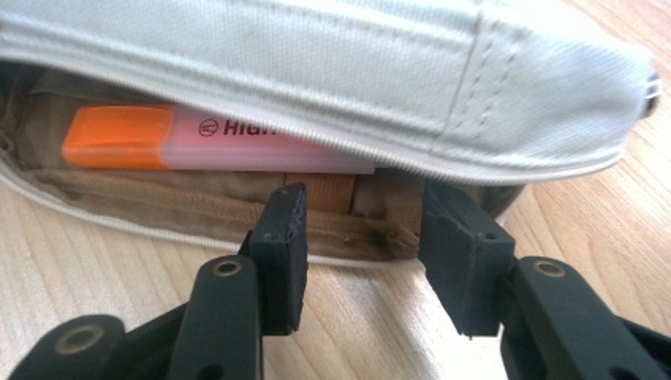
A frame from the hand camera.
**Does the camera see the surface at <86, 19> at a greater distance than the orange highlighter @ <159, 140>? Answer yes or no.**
No

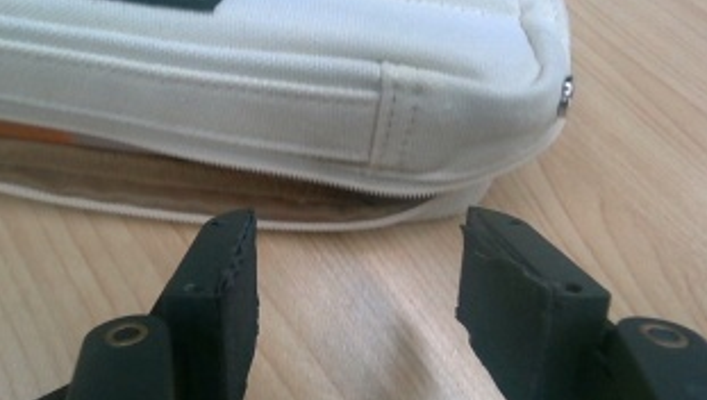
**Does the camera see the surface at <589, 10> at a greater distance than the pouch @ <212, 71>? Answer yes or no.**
Yes

